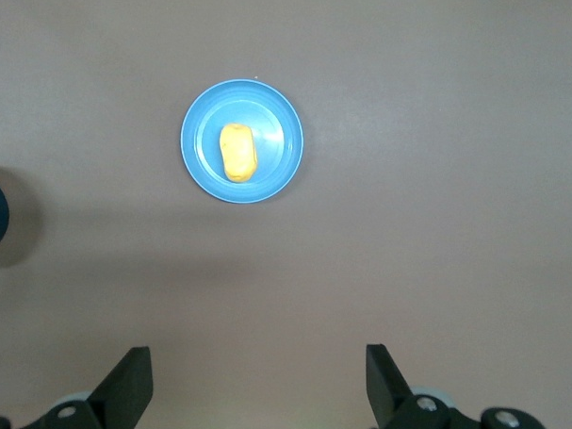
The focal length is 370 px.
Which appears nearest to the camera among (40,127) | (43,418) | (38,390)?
(43,418)

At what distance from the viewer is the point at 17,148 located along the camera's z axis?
1.966 ft

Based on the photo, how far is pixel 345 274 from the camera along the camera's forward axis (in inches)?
25.68

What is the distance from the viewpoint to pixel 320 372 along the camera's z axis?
2.228ft

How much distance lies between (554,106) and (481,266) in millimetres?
300

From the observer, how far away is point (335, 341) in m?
0.671

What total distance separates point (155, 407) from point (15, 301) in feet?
1.042

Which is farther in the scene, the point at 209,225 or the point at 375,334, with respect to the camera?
the point at 375,334

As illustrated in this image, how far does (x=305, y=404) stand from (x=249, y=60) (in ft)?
2.058

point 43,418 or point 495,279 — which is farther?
point 495,279

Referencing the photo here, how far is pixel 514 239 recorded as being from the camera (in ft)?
2.146

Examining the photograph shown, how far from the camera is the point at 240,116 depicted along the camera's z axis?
0.599 m

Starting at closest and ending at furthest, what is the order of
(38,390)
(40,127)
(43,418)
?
(43,418), (40,127), (38,390)

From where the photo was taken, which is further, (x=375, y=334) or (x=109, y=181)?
(x=375, y=334)

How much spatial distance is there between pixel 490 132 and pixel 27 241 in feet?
2.690

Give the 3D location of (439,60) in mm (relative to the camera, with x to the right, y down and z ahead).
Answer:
(254, -254, 603)

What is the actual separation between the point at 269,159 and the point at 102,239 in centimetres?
32.2

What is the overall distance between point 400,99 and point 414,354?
46.4cm

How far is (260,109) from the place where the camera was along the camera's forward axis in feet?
1.963

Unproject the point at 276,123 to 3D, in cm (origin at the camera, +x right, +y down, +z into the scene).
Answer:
(-1.6, -15.0, 60.2)

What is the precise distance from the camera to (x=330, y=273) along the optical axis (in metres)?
0.651

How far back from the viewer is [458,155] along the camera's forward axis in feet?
2.059

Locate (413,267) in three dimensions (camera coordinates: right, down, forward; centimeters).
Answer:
(22.8, 9.5, 65.5)
